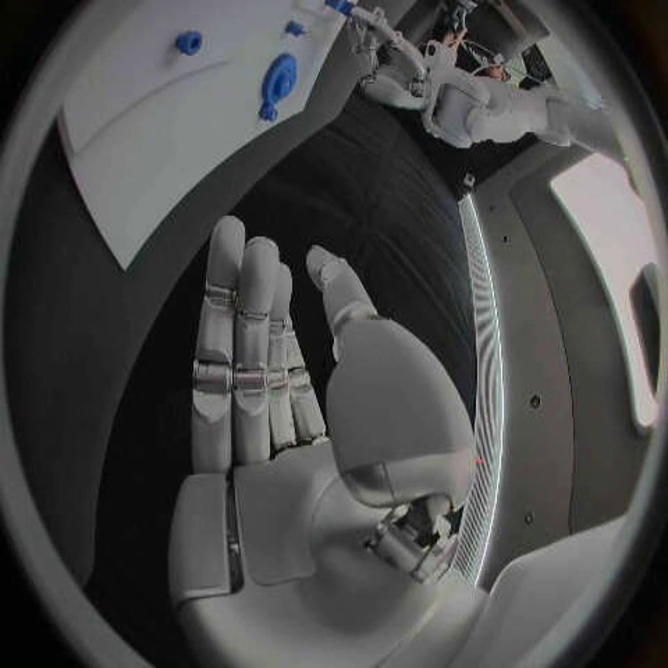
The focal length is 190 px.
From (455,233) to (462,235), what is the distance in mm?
254

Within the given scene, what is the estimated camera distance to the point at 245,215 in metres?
0.634

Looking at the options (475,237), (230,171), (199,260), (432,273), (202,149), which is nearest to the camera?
(202,149)

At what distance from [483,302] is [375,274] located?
1.388 m

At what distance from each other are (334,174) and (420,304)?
2.539ft

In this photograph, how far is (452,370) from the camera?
113.2 cm

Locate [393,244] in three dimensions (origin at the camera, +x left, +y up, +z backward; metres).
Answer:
(-0.371, 0.411, -1.019)

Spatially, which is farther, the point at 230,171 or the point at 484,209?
the point at 484,209

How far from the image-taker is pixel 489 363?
1260 millimetres

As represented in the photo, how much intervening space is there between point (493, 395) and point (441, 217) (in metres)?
1.389

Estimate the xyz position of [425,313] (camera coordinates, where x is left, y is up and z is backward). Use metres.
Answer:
(-0.580, 0.092, -1.060)

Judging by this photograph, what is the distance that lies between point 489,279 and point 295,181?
1.867 metres

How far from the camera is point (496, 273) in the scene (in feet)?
4.502

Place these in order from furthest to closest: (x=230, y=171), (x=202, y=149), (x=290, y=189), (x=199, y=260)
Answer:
(x=290, y=189) → (x=199, y=260) → (x=230, y=171) → (x=202, y=149)

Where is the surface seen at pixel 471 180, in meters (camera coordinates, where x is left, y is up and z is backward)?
(-1.827, 1.575, -1.718)

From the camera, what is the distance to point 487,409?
114.0 cm

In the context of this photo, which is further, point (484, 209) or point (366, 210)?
point (484, 209)

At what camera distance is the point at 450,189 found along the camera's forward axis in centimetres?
196.6

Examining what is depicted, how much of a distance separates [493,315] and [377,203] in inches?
52.35

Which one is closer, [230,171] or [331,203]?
[230,171]

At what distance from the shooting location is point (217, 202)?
0.777 ft

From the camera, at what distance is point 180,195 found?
0.146 metres

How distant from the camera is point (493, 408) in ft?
3.643
